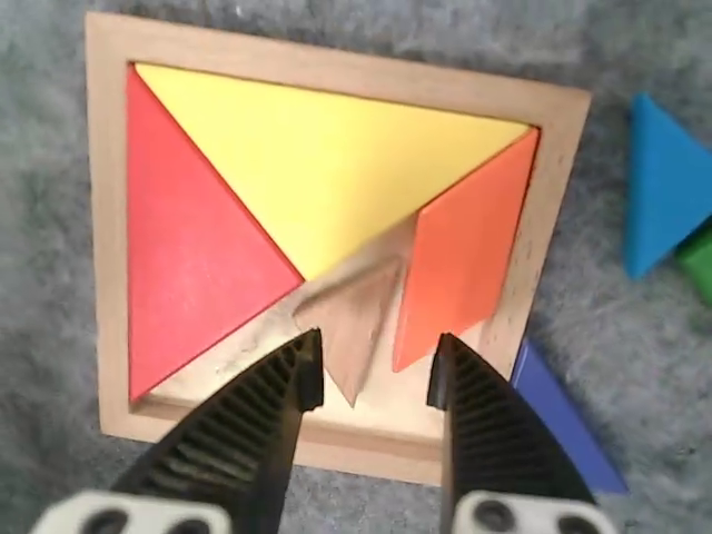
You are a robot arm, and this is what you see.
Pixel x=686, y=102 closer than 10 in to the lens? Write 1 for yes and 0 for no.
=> 1
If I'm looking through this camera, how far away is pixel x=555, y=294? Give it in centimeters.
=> Roughly 15 cm.
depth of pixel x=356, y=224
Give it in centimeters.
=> Roughly 13 cm.
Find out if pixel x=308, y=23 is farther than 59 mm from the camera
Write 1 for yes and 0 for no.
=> 1
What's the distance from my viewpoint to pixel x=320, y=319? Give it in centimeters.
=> Roughly 15 cm.
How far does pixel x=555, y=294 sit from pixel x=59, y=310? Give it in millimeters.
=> Roughly 153 mm.
